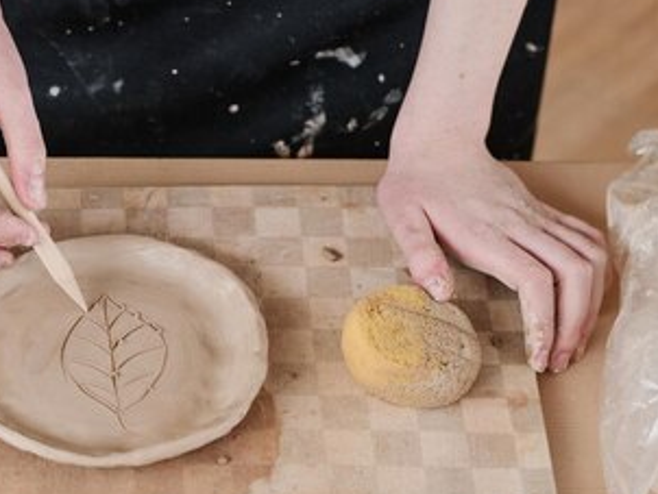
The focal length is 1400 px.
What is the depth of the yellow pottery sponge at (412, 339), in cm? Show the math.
Edges: (340, 346), (482, 346)
Actual size ≈ 11.1 cm
Size in the image = 482 - 340 = 142 px
Depth = focal length · actual size / size in the image = 1400 · 11.1 / 142 = 109.4 cm
